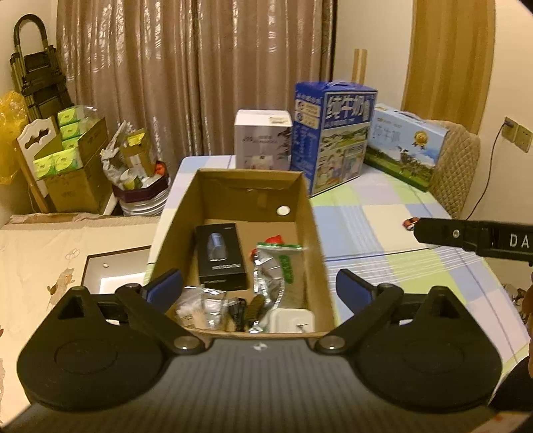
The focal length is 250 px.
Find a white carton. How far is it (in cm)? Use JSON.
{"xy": [263, 140], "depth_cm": 58.0}
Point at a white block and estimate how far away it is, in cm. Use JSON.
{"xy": [291, 320], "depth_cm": 31.7}
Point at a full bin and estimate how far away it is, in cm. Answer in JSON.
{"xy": [140, 187], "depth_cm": 108.5}
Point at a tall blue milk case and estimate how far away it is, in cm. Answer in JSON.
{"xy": [333, 133], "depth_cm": 56.1}
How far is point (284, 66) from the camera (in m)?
1.358
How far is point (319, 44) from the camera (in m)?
1.241
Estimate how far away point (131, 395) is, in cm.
3.7
